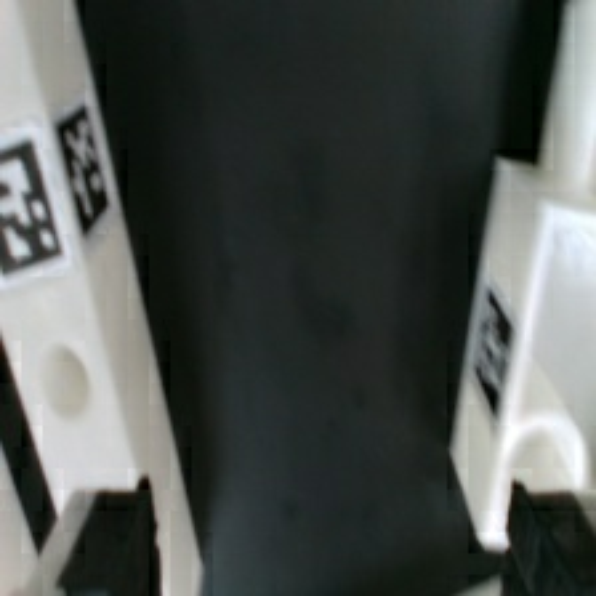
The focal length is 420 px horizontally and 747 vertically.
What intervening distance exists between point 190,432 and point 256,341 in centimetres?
3.7

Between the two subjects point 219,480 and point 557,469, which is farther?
point 219,480

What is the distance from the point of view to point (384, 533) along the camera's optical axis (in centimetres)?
18.7

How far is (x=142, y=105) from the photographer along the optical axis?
0.144 meters

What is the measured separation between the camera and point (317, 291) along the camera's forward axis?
0.527 ft

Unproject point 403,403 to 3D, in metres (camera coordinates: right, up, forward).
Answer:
(0.041, -0.025, 0.172)

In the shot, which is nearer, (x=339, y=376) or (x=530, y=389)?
(x=530, y=389)

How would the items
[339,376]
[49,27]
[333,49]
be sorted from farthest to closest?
1. [339,376]
2. [333,49]
3. [49,27]

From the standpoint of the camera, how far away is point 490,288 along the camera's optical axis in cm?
15.1

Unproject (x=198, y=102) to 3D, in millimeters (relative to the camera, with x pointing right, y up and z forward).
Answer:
(-36, 37, 145)

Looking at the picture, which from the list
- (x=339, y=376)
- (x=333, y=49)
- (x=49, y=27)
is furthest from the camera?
(x=339, y=376)

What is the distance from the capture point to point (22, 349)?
13.2 cm

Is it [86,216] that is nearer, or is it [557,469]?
[86,216]

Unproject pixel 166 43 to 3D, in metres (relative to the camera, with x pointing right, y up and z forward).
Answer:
(-0.045, 0.047, 0.140)

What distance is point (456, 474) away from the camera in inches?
7.09

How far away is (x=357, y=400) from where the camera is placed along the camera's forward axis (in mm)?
172

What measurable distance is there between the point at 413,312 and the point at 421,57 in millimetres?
53

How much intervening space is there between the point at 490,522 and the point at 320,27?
11.2 centimetres

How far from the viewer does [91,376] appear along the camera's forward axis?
0.134 metres

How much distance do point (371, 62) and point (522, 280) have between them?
6.3 centimetres

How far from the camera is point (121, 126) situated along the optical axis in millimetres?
146

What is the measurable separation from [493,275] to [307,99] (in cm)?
7.5
